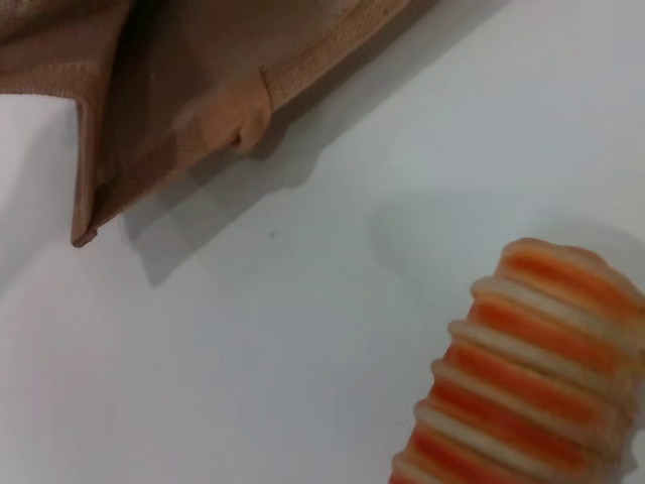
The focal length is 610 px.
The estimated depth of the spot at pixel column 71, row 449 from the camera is 0.307 m.
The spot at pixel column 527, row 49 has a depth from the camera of 0.266 m.
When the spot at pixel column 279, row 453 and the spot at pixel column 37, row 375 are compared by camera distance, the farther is the spot at pixel column 37, row 375.
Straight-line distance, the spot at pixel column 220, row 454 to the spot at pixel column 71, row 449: 0.092 m.
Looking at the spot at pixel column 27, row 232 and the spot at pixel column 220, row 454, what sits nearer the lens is the spot at pixel column 220, row 454.
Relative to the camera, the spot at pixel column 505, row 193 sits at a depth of 0.247 m.
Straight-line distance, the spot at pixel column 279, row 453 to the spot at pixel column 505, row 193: 0.141 m.
